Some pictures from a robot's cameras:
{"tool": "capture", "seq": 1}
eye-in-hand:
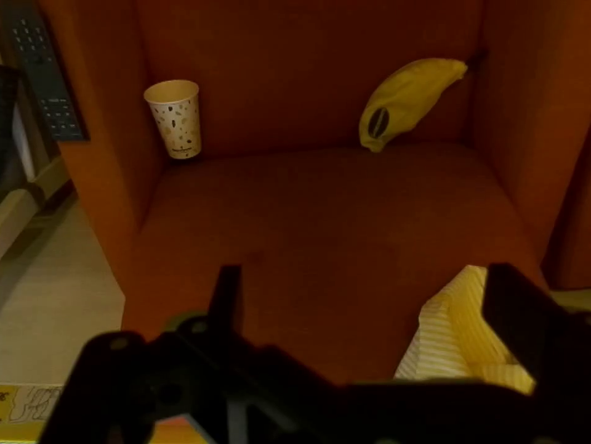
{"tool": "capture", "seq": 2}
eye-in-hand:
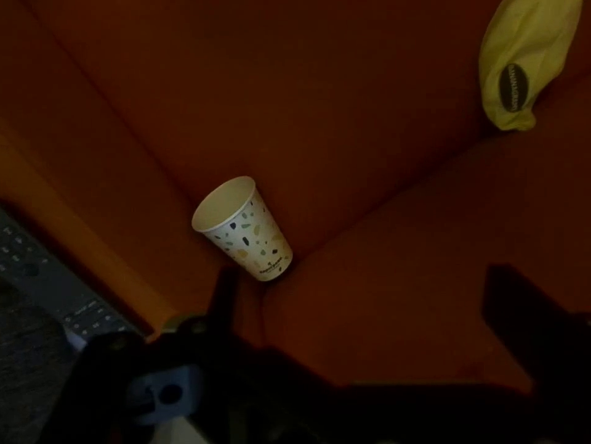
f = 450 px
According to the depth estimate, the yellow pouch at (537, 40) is 477 mm from the camera.
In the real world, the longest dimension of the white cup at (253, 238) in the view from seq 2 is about 130 mm.
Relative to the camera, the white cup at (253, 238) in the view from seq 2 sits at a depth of 515 mm.
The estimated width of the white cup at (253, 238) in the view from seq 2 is 72 mm.
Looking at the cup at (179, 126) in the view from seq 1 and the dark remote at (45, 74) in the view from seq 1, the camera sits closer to the dark remote.
